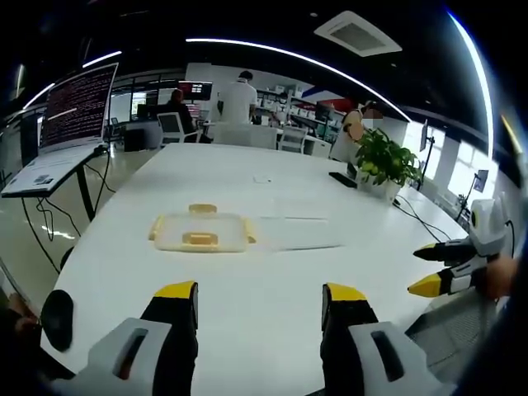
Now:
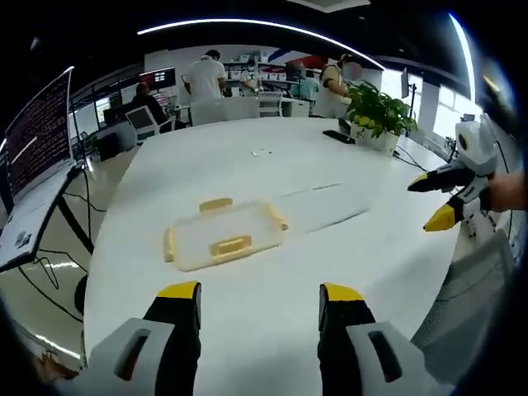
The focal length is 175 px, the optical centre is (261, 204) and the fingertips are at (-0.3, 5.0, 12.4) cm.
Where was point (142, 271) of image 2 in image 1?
[127, 241]
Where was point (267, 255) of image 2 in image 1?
[230, 257]
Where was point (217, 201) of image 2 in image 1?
[204, 206]
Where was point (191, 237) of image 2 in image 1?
[174, 227]
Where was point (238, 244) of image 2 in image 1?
[205, 239]
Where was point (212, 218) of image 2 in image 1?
[197, 219]
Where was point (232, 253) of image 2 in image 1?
[199, 246]
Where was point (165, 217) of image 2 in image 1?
[161, 208]
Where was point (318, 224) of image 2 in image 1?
[284, 246]
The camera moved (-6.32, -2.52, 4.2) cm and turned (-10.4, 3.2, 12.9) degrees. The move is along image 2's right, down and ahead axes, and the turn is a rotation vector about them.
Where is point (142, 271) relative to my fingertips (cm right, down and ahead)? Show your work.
Match in image 1: (127, 241)
Lens distortion: too large to triangulate
Estimated depth ≈ 20.9 cm
Right of the camera ≈ -18.2 cm
Down from the camera ≈ 10.3 cm
Offset = (right, down, depth) - fingertips = (-18.2, 10.3, 20.9) - (-0.3, 5.0, 12.4) = (-17.9, 5.3, 8.5) cm
Would the fingertips close on that exact spot? no
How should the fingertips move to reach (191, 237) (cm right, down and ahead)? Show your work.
Match in image 1: (174, 227)
Lens distortion: too large to triangulate
Estimated depth ≈ 26.7 cm
Right of the camera ≈ -11.4 cm
Down from the camera ≈ 5.3 cm
Offset = (right, down, depth) - fingertips = (-11.4, 5.3, 26.7) - (-0.3, 5.0, 12.4) = (-11.1, 0.3, 14.3) cm
Would the fingertips close on that exact spot? no
